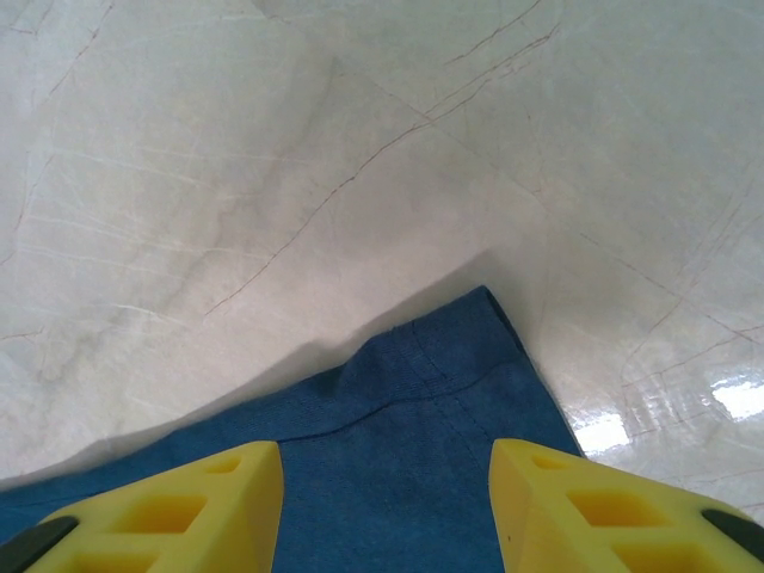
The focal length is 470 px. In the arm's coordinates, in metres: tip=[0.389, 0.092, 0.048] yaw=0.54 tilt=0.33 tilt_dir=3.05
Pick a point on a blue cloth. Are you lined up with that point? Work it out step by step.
Blue cloth: at (386, 436)
Going straight down, the gripper lands at: (417, 385)
Gap right in the image: about -0.009 m
Gap up in the image: about -0.017 m
Image right, in the arm's axes = (cos(yaw), sin(yaw)) = (cos(0.54), sin(0.54)) = (0.858, 0.514)
Image up, in the arm's axes = (-sin(yaw), cos(yaw)) = (-0.514, 0.858)
Move = gap right * image right + gap up * image up = -0.009 * (0.858, 0.514) + (-0.017) * (-0.514, 0.858) = (0.001, -0.019) m
Goal = tip + move = (0.389, 0.092) + (0.001, -0.019) = (0.390, 0.073) m
Length of the move = sqrt(0.001^2 + (-0.019)^2) = 0.019 m
Lined up (within 0.02 m)? 0.019 < 0.02, so yes
